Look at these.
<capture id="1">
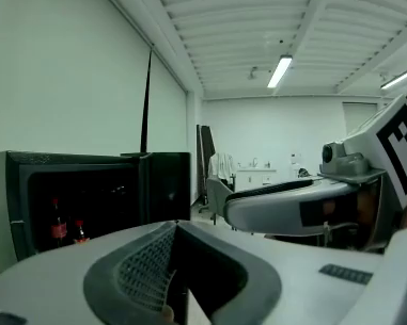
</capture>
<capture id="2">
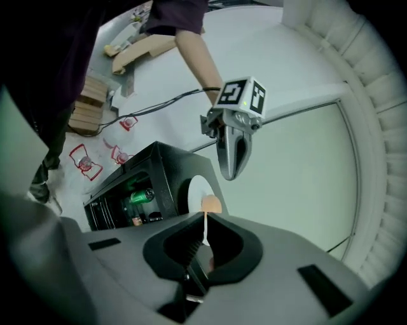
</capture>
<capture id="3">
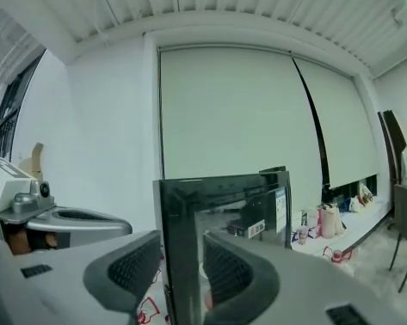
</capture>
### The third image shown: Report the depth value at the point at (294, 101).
51.6 inches from the camera.

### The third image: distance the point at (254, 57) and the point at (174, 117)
About 50.3 inches.

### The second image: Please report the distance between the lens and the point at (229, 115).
Depth: 6.3 inches.

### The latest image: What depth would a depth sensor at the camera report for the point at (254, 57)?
Around 52.3 inches.

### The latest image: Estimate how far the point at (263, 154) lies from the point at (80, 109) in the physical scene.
They're about 73.6 inches apart.

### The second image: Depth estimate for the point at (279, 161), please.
Looks like 26.1 inches.

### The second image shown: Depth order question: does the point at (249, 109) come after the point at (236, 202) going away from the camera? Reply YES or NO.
NO

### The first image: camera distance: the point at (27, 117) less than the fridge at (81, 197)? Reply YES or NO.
NO

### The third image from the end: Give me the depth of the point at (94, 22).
Maybe 33.0 inches.

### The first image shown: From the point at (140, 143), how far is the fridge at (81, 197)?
roughly 56.8 inches

